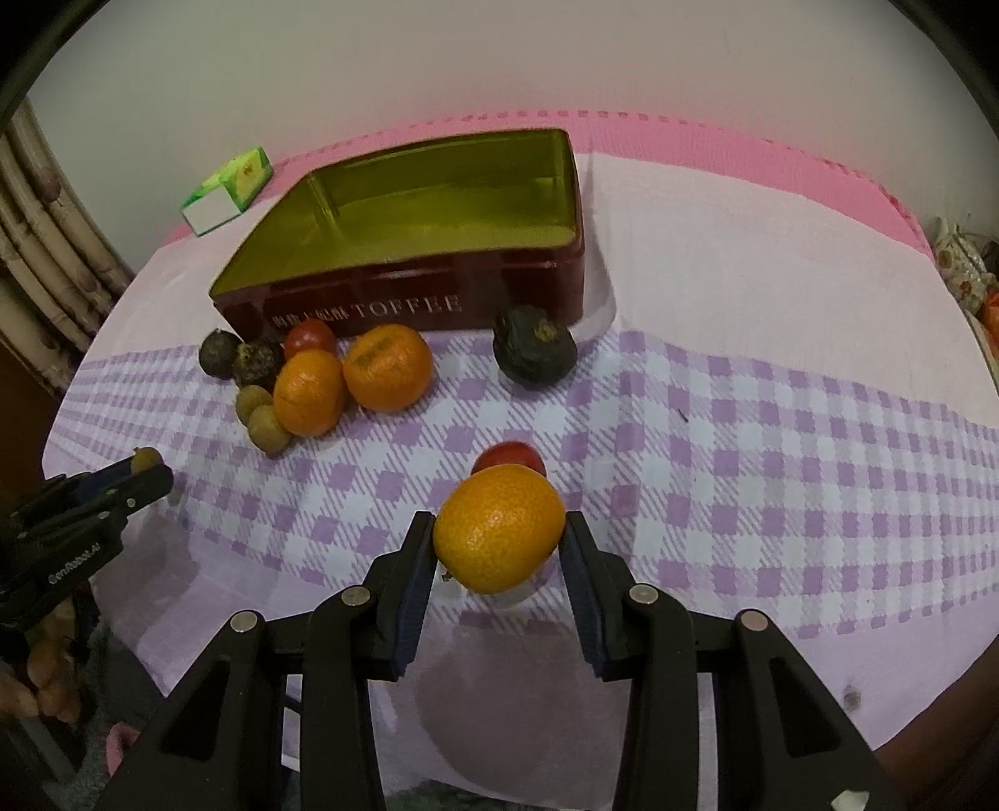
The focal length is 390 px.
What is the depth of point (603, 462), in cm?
15.1
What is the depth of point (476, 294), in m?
0.180
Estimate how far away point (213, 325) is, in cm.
25.7
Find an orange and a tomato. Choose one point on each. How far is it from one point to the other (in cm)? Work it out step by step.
Orange: at (501, 522), depth ≈ 9.9 cm
Tomato: at (507, 451), depth ≈ 14.4 cm
Gap in the image plane ≈ 1.6 cm
Depth gap = 14.4 − 9.9 = 4.5 cm
Total distance = √(gap in the image plane² + depth gap²) = √(1.6² + 4.5²) = 4.8 cm
